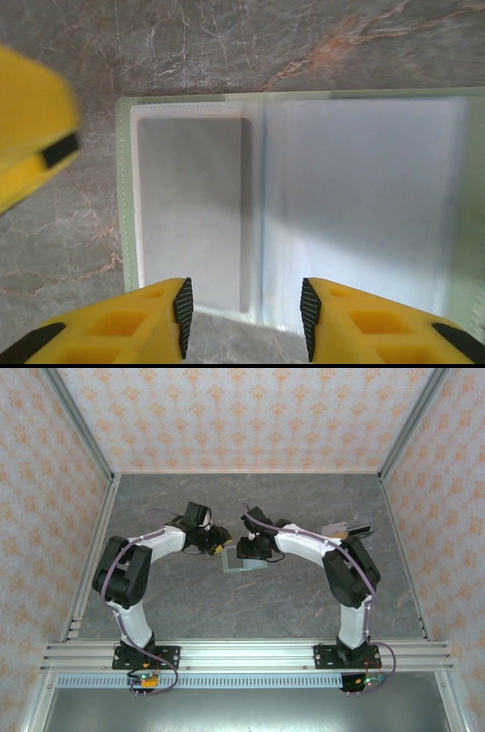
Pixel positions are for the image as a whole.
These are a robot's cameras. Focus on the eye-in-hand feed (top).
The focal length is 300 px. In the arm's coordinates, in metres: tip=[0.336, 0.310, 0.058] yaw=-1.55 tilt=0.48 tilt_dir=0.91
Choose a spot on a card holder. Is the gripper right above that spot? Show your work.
Card holder: at (341, 197)
Going straight down, the gripper lands at: (276, 252)
Gap right in the image ≈ 0.025 m
Gap up in the image ≈ 0.025 m
Image right, in the arm's axes = (cos(yaw), sin(yaw)) = (cos(-1.55), sin(-1.55)) = (0.021, -1.000)
Image up, in the arm's axes = (-sin(yaw), cos(yaw)) = (1.000, 0.021)
Move = gap right × image right + gap up × image up = 0.025 × (0.021, -1.000) + 0.025 × (1.000, 0.021) = (0.026, -0.024) m
Target = tip + move = (0.336, 0.310) + (0.026, -0.024) = (0.362, 0.286) m
Distance to move = √(0.026² + (-0.024)²) = 0.035 m
Lined up (within 0.02 m)? 0.035 ≥ 0.02, so no
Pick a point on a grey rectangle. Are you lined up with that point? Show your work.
Grey rectangle: at (189, 205)
Going straight down, the gripper lands at: (276, 252)
Gap right in the image ≈ -0.044 m
Gap up in the image ≈ 0.016 m
Image right, in the arm's axes = (cos(yaw), sin(yaw)) = (cos(-1.55), sin(-1.55)) = (0.021, -1.000)
Image up, in the arm's axes = (-sin(yaw), cos(yaw)) = (1.000, 0.021)
Move = gap right × image right + gap up × image up = -0.044 × (0.021, -1.000) + 0.016 × (1.000, 0.021) = (0.015, 0.044) m
Target = tip + move = (0.336, 0.310) + (0.015, 0.044) = (0.351, 0.354) m
Distance to move = √(0.015² + 0.044²) = 0.046 m
Lined up (within 0.02 m)? 0.046 ≥ 0.02, so no
